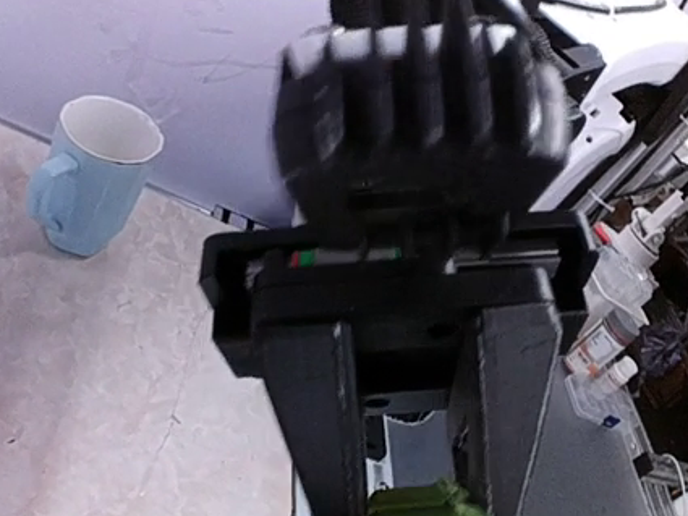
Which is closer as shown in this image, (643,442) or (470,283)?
(470,283)

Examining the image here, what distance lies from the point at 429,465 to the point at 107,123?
1.300ft

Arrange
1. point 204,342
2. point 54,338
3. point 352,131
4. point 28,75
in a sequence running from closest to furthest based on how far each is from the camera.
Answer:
point 352,131 < point 54,338 < point 204,342 < point 28,75

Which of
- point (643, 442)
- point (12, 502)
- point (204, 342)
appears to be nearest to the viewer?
point (12, 502)

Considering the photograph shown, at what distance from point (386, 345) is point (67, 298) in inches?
13.82

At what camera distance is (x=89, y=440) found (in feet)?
1.103

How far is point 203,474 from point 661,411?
3005mm

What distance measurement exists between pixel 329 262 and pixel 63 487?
0.916ft

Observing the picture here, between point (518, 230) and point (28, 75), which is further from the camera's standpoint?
point (28, 75)

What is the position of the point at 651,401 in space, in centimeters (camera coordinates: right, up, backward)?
(174.8, -80.8, -286.2)

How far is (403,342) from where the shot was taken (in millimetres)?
132

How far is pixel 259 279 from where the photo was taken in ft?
0.425

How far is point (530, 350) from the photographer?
0.391ft

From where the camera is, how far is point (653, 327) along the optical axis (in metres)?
3.055

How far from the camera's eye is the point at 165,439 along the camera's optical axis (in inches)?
14.55

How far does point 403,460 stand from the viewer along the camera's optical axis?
0.474 m

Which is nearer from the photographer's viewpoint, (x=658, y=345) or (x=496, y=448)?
(x=496, y=448)

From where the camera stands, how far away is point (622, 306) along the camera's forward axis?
74.7 cm

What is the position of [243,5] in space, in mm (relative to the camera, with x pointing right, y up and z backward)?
(-98, 247, -518)

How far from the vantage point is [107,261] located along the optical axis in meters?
0.453

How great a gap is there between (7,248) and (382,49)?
0.434 metres

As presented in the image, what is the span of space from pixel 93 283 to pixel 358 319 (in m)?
0.365

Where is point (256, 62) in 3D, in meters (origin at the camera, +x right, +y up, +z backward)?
(-0.089, 0.199, -0.557)
